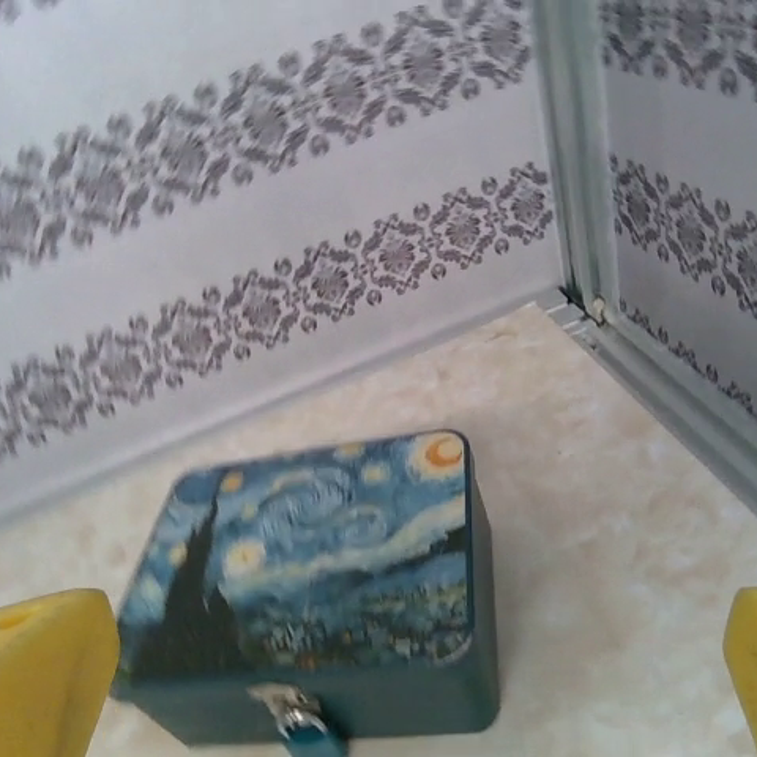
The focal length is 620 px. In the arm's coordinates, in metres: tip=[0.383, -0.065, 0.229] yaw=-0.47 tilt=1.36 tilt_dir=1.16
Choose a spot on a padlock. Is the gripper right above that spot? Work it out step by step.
Padlock: pixel (300, 729)
Spot straight below the gripper: below the picture
Offset right in the picture ≈ -0.110 m
Offset up in the picture ≈ 0.070 m
Picture right, in the arm's axes = (cos(yaw), sin(yaw)) = (cos(-0.47), sin(-0.47)) = (0.892, -0.453)
Picture up, in the arm's axes = (-sin(yaw), cos(yaw)) = (0.453, 0.892)
Move = offset right × picture right + offset up × picture up = -0.110 × (0.892, -0.453) + 0.070 × (0.453, 0.892) = (-0.066, 0.112) m
Target = tip + move = (0.383, -0.065) + (-0.066, 0.112) = (0.317, 0.047) m
Length of the move = √((-0.066)² + 0.112²) = 0.130 m
Lined up (within 0.02 m)? 0.130 ≥ 0.02, so no
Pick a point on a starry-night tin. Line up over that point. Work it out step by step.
Starry-night tin: pixel (316, 568)
Spot straight below the gripper: below the picture
Offset right in the picture ≈ -0.090 m
Offset up in the picture ≈ 0.122 m
Picture right, in the arm's axes = (cos(yaw), sin(yaw)) = (cos(-0.47), sin(-0.47)) = (0.892, -0.453)
Picture up, in the arm's axes = (-sin(yaw), cos(yaw)) = (0.453, 0.892)
Move = offset right × picture right + offset up × picture up = -0.090 × (0.892, -0.453) + 0.122 × (0.453, 0.892) = (-0.025, 0.150) m
Target = tip + move = (0.383, -0.065) + (-0.025, 0.150) = (0.358, 0.085) m
Length of the move = √((-0.025)² + 0.150²) = 0.152 m
Lined up before the move (within 0.02 m)? 0.152 ≥ 0.02, so no
